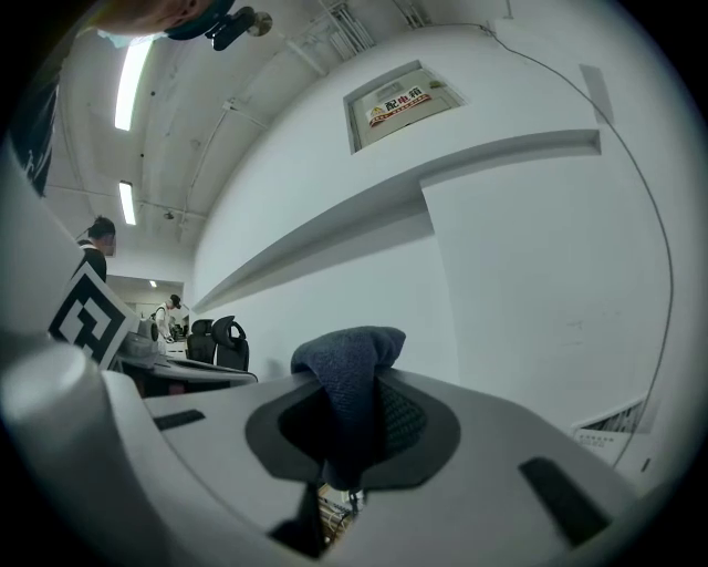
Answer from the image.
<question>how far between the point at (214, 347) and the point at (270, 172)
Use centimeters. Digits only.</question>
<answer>213.6</answer>
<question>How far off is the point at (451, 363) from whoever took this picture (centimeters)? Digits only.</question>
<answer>45.2</answer>
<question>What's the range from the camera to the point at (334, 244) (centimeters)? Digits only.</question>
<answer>74.4</answer>
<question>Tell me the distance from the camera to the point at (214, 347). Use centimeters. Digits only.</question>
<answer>166.7</answer>
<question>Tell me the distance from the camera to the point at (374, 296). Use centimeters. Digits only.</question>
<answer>61.9</answer>
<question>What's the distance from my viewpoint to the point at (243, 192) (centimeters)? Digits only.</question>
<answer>119.7</answer>
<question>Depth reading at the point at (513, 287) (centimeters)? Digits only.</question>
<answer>31.5</answer>
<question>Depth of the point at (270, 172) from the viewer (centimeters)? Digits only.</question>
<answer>93.3</answer>
